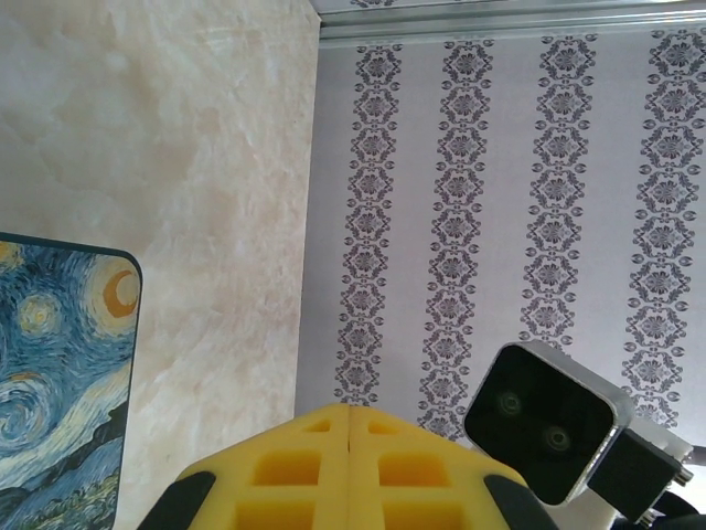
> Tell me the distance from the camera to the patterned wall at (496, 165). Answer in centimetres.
about 62.5 centimetres
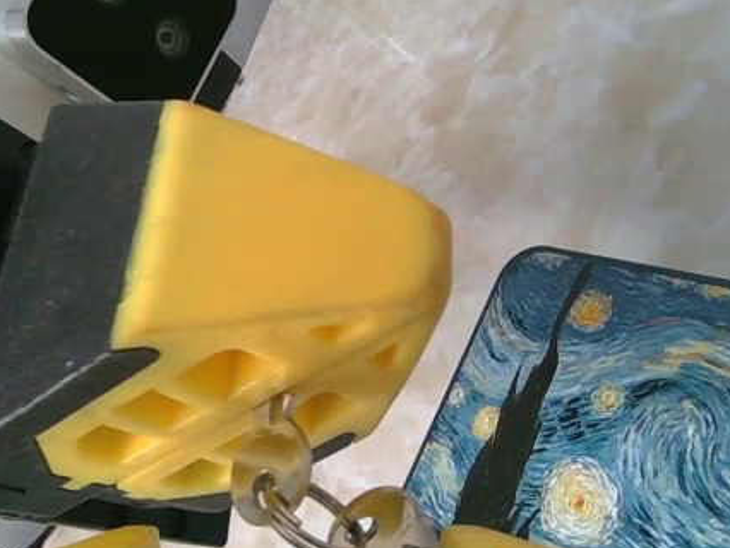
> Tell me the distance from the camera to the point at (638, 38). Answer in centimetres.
about 33.5 centimetres
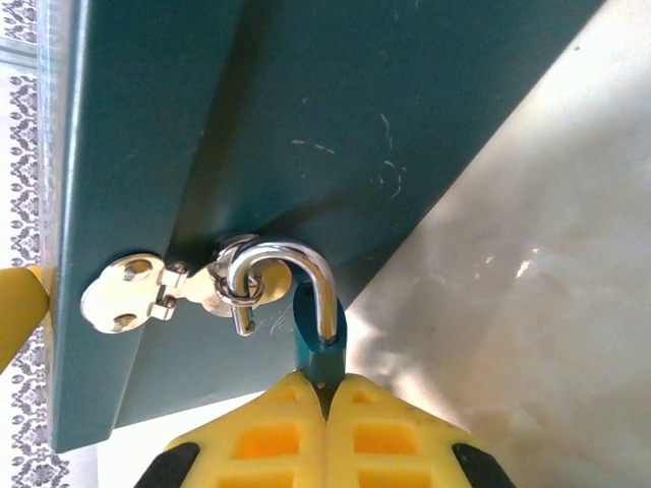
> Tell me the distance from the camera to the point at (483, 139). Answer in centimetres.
about 8.2 centimetres
